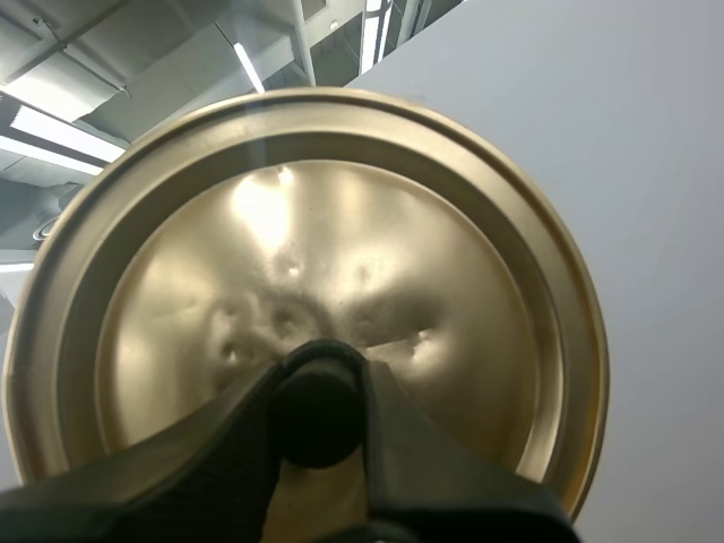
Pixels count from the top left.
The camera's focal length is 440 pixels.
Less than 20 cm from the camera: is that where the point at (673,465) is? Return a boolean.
False
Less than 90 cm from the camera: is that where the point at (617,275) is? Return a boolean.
True
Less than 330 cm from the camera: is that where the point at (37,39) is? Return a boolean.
True
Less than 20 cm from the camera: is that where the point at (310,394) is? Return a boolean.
True
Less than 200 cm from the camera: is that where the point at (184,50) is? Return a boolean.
False
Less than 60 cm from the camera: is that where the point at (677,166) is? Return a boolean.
True
